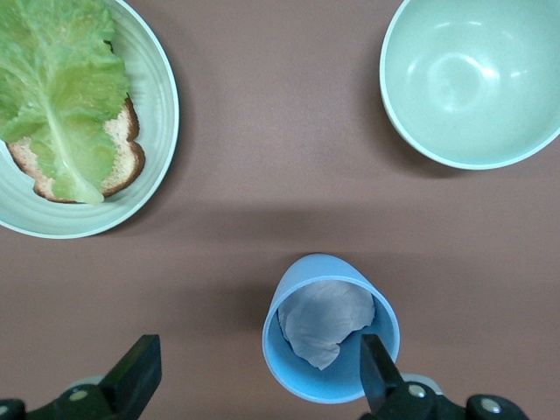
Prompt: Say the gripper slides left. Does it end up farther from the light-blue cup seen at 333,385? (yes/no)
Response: yes

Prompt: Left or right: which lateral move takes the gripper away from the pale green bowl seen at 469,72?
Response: left

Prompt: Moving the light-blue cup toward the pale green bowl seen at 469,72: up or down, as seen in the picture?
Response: up

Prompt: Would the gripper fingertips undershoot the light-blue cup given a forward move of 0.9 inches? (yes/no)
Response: yes

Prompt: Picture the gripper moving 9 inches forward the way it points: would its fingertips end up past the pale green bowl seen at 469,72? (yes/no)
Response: yes

